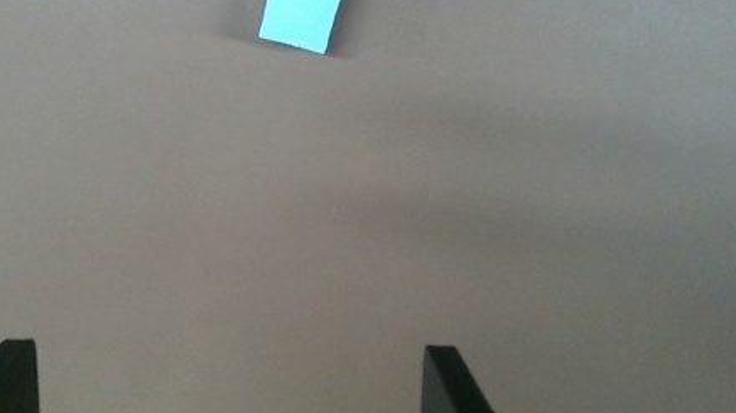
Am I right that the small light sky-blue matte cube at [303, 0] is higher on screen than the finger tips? Yes.
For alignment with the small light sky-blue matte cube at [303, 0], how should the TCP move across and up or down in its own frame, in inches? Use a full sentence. In the gripper's own frame, pointing the fingers straight at the small light sky-blue matte cube at [303, 0] calls for a shift of 1.4 in to the right and 5.5 in up.
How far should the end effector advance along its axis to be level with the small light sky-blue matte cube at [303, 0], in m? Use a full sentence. Depth-wise, along the approach, the small light sky-blue matte cube at [303, 0] lies in front of the fingers by 0.382 m.
